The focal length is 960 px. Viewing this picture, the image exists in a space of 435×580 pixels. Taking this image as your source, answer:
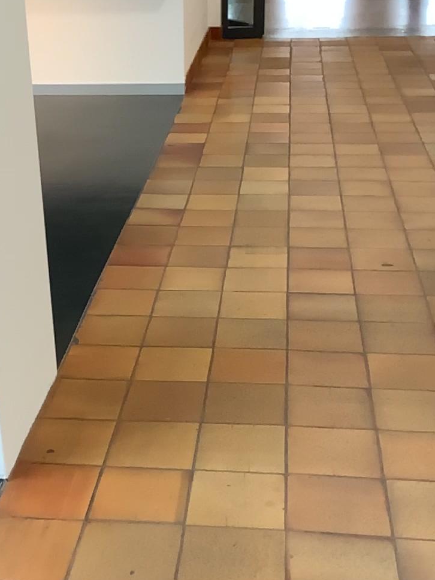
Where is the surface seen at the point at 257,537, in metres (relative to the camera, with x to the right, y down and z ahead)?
(0.10, 0.60, 2.29)

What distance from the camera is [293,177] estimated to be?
5005 mm

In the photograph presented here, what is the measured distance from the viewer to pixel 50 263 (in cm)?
385

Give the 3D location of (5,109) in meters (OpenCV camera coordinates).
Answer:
(-0.55, -0.47, 2.49)

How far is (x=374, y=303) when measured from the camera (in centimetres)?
358

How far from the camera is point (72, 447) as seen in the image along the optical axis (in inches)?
105

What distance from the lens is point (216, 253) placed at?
13.3 feet

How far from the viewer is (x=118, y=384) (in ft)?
9.89

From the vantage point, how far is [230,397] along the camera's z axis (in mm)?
2926

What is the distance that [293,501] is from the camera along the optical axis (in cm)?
243

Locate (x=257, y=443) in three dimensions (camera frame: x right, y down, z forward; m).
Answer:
(0.11, 0.43, 2.69)

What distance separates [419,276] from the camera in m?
3.82
